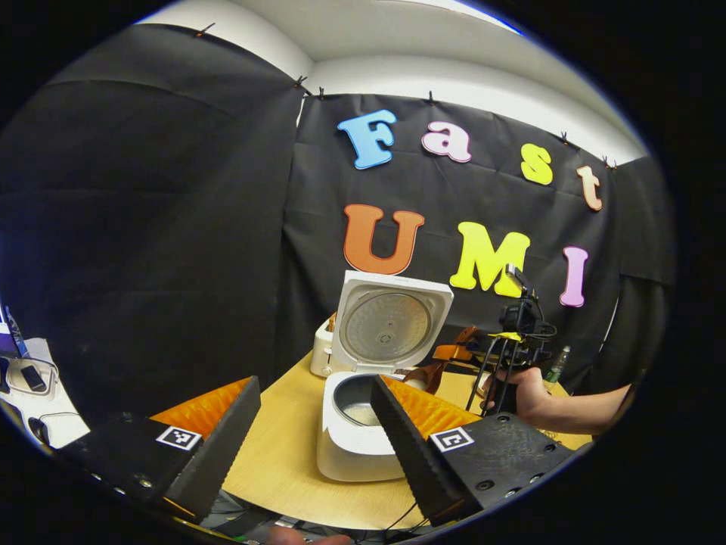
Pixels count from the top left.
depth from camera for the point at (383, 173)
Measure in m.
Maybe 0.916 meters.
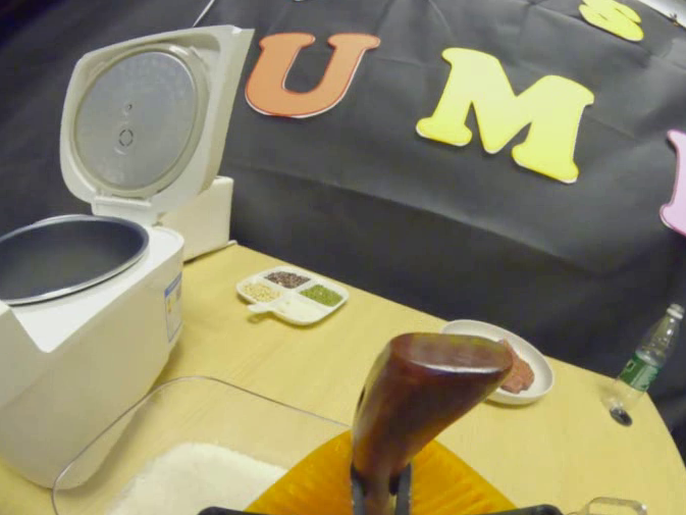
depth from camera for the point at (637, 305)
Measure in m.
Maybe 0.493 meters.
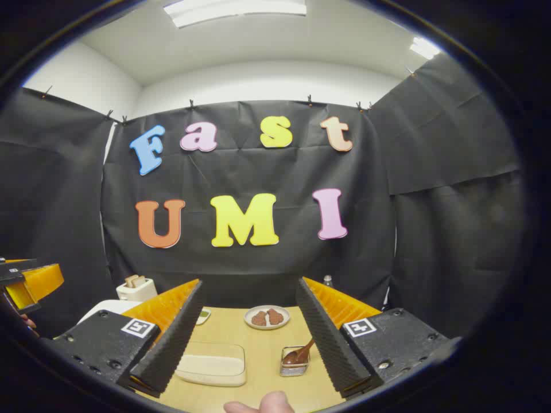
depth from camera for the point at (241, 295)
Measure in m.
Maybe 0.847 meters.
